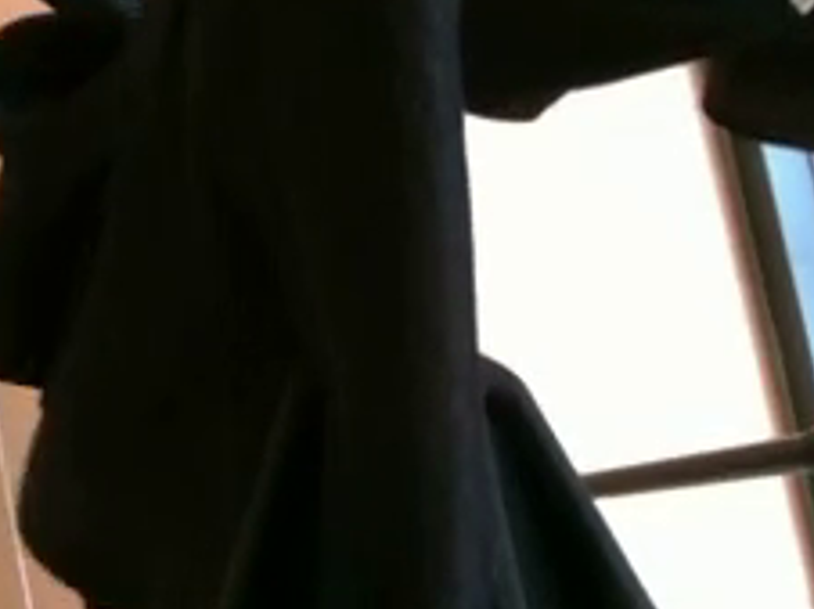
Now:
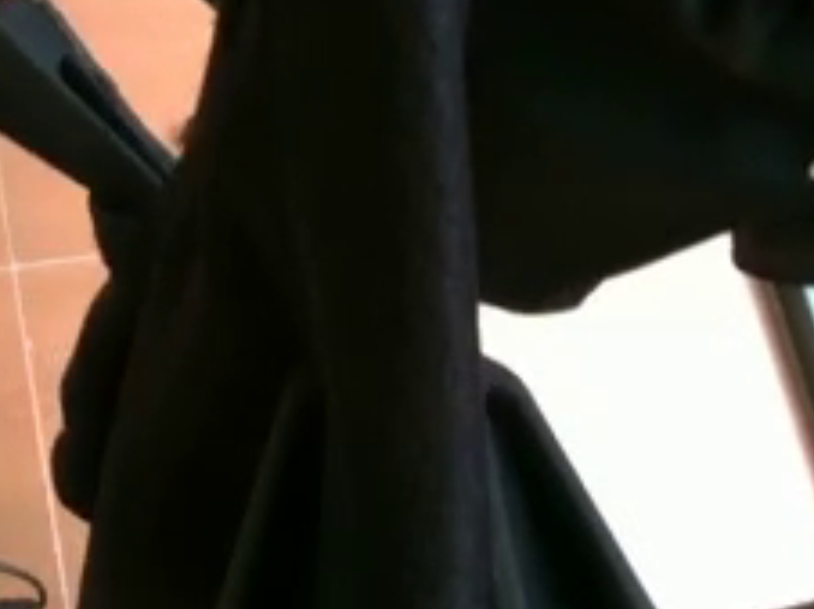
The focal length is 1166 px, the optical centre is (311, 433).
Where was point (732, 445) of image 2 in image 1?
[670, 264]
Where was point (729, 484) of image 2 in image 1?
[664, 305]
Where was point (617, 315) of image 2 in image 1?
[564, 126]
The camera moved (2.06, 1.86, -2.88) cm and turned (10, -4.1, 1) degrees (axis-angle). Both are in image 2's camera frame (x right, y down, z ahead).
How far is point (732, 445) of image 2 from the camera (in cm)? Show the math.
Same point in image 1: (670, 264)
Lens distortion: small
With the camera's turn undone = (670, 264) rotated by (-10, 4.1, -1) degrees = (758, 460)
Shift in x = 758 - 732 = 26 px
Pixels from centre = 758 - 311 = 447 px
Depth = (focal length · move right - pixels from centre · move ahead) / shift = (1166 · 2.06 - 447 · (-2.88)) / 26 = (2401.96 - (-1287.36)) / 26 = 3689.32 / 26 = 141.9 cm
